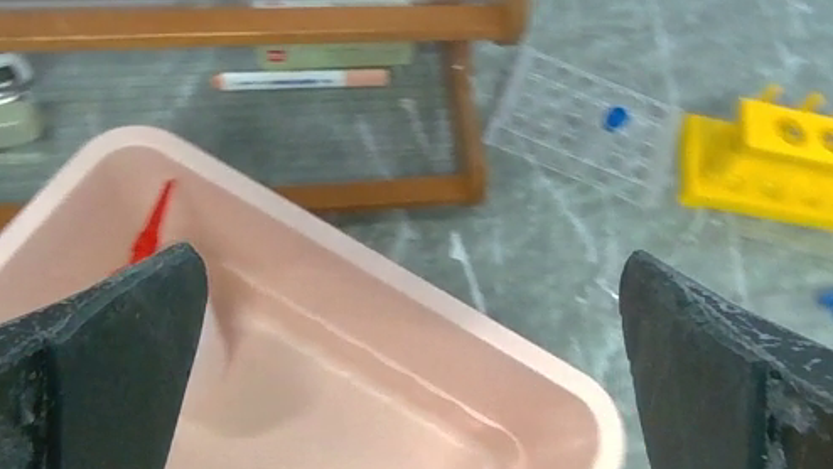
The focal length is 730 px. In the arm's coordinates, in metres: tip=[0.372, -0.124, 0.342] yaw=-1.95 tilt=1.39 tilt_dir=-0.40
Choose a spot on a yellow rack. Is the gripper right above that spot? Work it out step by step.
Yellow rack: at (791, 164)
Where the gripper would land: (340, 461)
Offset right in the picture ≈ 0.290 m
Offset up in the picture ≈ 0.193 m
Picture right, in the arm's axes = (cos(yaw), sin(yaw)) = (cos(-1.95), sin(-1.95)) = (-0.370, -0.929)
Picture up, in the arm's axes = (-sin(yaw), cos(yaw)) = (0.929, -0.370)
Move = offset right × picture right + offset up × picture up = 0.290 × (-0.370, -0.929) + 0.193 × (0.929, -0.370) = (0.072, -0.341) m
New position = tip + move = (0.372, -0.124) + (0.072, -0.341) = (0.444, -0.465) m
Length of the move = √(0.072² + (-0.341)²) = 0.349 m
Lined up (within 0.02 m)? 0.349 ≥ 0.02, so no
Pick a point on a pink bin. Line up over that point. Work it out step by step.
Pink bin: at (398, 446)
Where the gripper would land: (340, 461)
Offset right in the picture ≈ 0.035 m
Offset up in the picture ≈ 0.011 m
Picture right, in the arm's axes = (cos(yaw), sin(yaw)) = (cos(-1.95), sin(-1.95)) = (-0.370, -0.929)
Picture up, in the arm's axes = (-sin(yaw), cos(yaw)) = (0.929, -0.370)
Move = offset right × picture right + offset up × picture up = 0.035 × (-0.370, -0.929) + 0.011 × (0.929, -0.370) = (-0.003, -0.037) m
New position = tip + move = (0.372, -0.124) + (-0.003, -0.037) = (0.369, -0.161) m
Length of the move = √((-0.003)² + (-0.037)²) = 0.037 m
Lined up already (within 0.02 m)? 0.037 ≥ 0.02, so no
